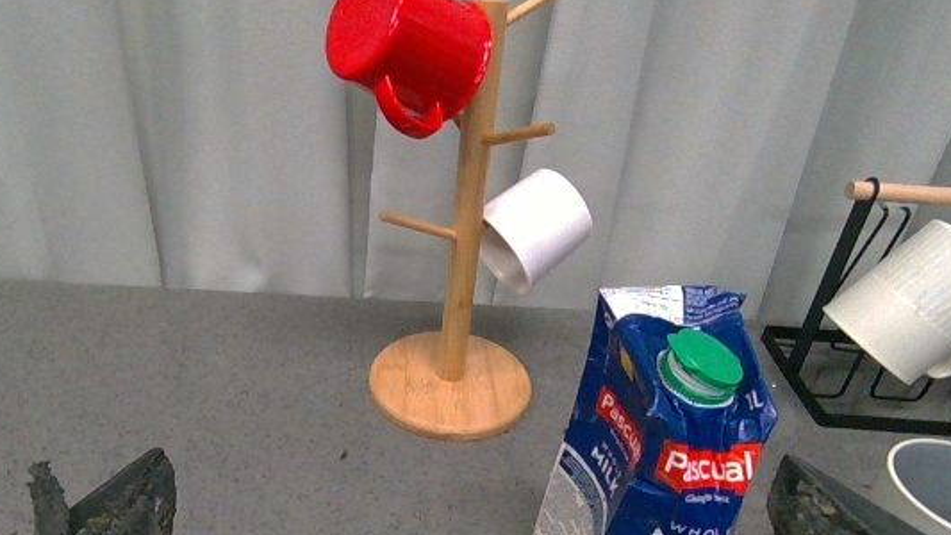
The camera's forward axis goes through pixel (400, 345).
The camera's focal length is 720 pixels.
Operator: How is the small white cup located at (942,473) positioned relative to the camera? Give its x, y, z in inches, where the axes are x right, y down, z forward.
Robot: [12.5, 2.9, 16.2]
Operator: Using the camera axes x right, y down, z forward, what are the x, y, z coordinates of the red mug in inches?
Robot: [0.2, -6.4, 14.8]
